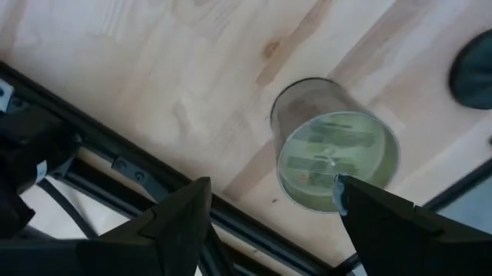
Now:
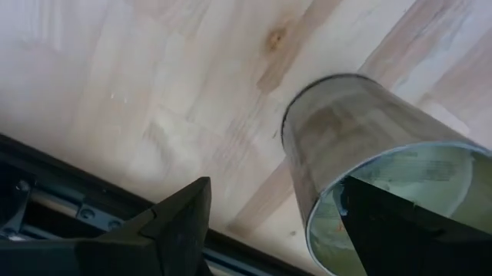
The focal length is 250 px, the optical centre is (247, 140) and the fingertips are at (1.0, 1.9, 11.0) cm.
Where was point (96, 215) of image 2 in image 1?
[127, 166]
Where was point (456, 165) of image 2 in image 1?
[375, 137]
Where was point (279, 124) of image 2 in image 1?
[269, 110]
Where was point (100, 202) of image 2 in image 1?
[130, 157]
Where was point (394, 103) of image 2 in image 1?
[346, 99]
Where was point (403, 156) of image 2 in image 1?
[342, 127]
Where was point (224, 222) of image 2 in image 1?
[221, 187]
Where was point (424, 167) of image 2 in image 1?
[356, 136]
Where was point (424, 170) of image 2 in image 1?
[356, 139]
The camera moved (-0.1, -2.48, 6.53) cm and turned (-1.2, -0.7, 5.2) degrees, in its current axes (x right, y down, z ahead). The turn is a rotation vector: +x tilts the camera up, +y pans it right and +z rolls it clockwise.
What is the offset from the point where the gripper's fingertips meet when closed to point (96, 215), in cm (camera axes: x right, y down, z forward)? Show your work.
Same point in image 1: (127, 166)
Lens distortion: small
Corrected for the turn = (127, 166) rotated by (1.2, 0.7, -5.2) degrees = (134, 171)
Disparity in y = 171 − 215 = -44 px
Pixels from centre = 171 − 140 = 31 px
Depth = (focal length × move down − pixels from centre × move ahead) ÷ disparity = (250 × (-2.48) − 31 × 6.53) ÷ (-44) = (-620 − 202.43) ÷ (-44) = -822.43 ÷ (-44) = 18.7 cm
Right of the camera ≈ -11.5 cm
Down from the camera ≈ 5.6 cm
Offset = (right, down, depth) − fingertips = (-11.5, 5.6, 18.7) − (1.0, 1.9, 11.0) = (-12.5, 3.7, 7.7) cm
Between the fingers? no
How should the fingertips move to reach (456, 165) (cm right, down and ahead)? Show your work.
Same point in image 1: (375, 137)
Lens distortion: small
Corrected for the turn = (375, 137) rotated by (1.2, 0.7, -5.2) degrees = (378, 120)
Disparity in x = 378 − 456 = -78 px
Pixels from centre = 378 − 247 = 131 px
Depth = (focal length × move right − pixels from centre × move ahead) ÷ disparity = (250 × (-0.1) − 131 × 6.53) ÷ (-78) = (-25 − 855.43) ÷ (-78) = -880.43 ÷ (-78) = 11.3 cm
Right of the camera ≈ 9.6 cm
Down from the camera ≈ 1.2 cm
Offset = (right, down, depth) − fingertips = (9.6, 1.2, 11.3) − (1.0, 1.9, 11.0) = (8.6, -0.7, 0.3) cm
Between the fingers? no
